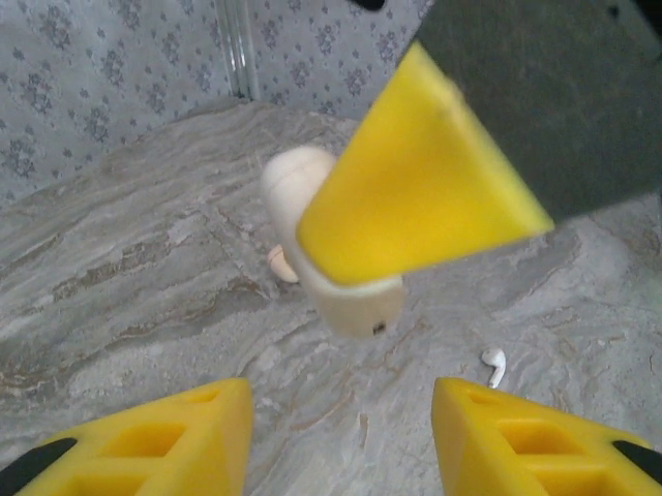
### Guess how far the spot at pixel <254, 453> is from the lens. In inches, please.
10.5

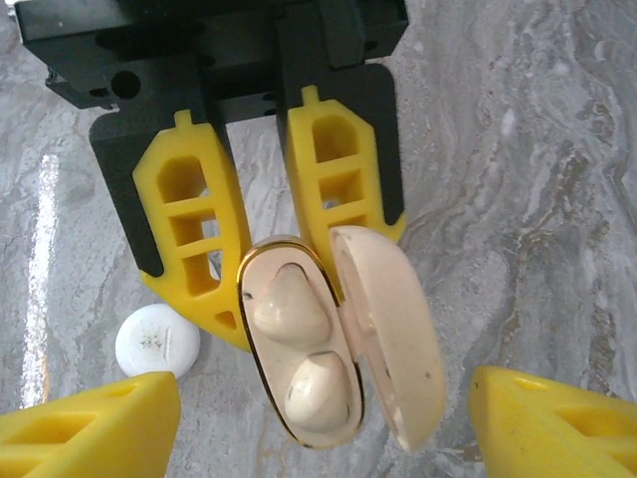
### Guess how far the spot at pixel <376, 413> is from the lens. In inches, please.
10.9

